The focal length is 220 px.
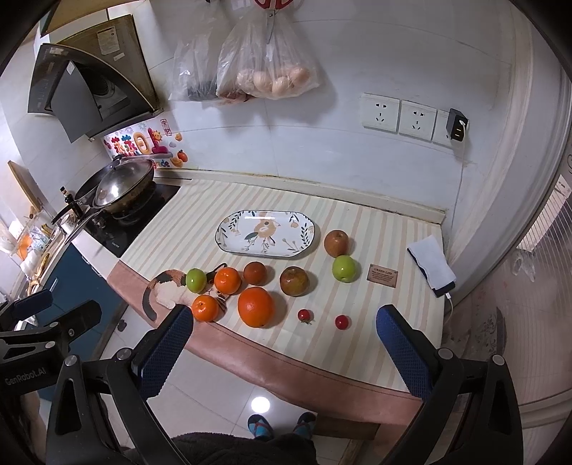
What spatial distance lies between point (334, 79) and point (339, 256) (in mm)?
422

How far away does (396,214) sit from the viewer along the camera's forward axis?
614 mm

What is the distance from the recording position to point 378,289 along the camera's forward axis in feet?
1.551

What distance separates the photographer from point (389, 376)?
34.5cm

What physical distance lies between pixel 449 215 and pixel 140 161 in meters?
1.168

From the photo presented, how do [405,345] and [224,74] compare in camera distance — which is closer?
[405,345]

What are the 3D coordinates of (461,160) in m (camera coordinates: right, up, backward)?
(0.450, 0.211, -0.399)

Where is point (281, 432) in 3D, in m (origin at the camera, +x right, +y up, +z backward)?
(-0.015, -0.977, -0.832)

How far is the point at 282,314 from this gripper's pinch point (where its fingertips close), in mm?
360

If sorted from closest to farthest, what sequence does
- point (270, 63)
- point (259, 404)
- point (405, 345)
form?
point (405, 345) < point (270, 63) < point (259, 404)

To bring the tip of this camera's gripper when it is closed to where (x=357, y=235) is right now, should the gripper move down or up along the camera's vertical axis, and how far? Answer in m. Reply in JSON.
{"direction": "up", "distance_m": 0.057}

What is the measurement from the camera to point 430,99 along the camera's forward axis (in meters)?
0.333

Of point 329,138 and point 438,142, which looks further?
point 329,138

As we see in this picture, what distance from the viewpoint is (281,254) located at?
558 mm

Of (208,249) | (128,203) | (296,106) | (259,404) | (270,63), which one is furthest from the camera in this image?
(259,404)

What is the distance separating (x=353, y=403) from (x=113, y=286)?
768mm

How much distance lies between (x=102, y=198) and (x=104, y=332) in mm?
1200

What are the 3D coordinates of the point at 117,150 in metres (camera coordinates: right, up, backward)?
(-1.025, 0.567, -0.973)

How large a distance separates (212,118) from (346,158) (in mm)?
449

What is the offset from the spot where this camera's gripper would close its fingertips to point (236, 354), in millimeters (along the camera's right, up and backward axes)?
(-102, -197, -288)

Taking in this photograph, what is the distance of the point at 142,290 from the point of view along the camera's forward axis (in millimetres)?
548

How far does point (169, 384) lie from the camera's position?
101.9 centimetres

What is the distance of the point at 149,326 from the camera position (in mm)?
1293

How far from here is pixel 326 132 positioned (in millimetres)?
530

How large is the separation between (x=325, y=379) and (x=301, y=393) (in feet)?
0.176

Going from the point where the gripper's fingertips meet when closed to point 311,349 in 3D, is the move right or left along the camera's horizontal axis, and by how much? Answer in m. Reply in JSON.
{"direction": "right", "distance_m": 0.053}

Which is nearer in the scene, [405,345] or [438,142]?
[405,345]
